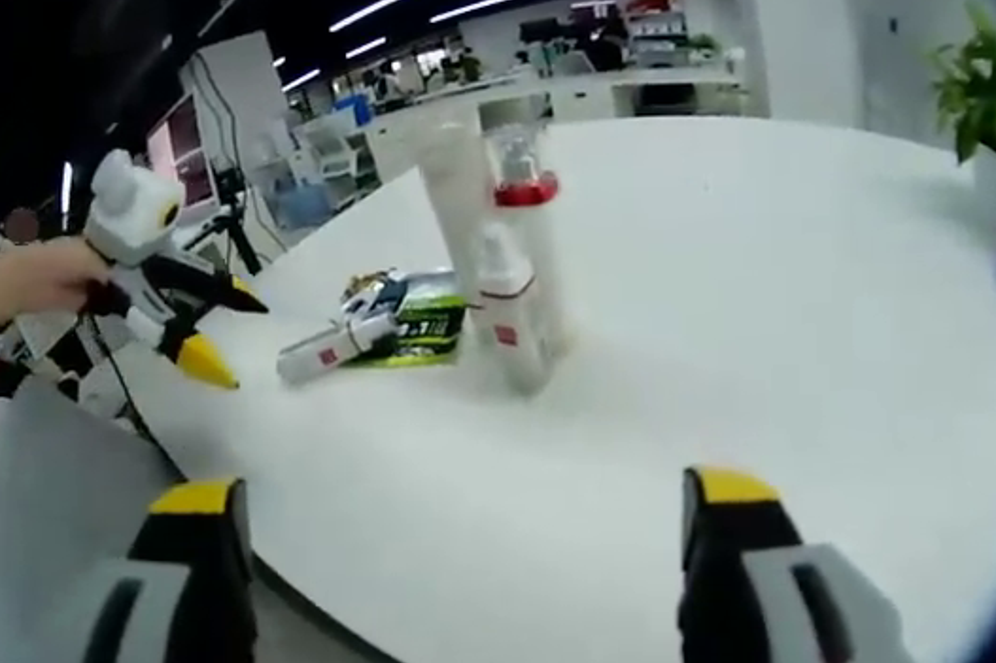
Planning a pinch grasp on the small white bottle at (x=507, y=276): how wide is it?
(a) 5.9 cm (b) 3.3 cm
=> b
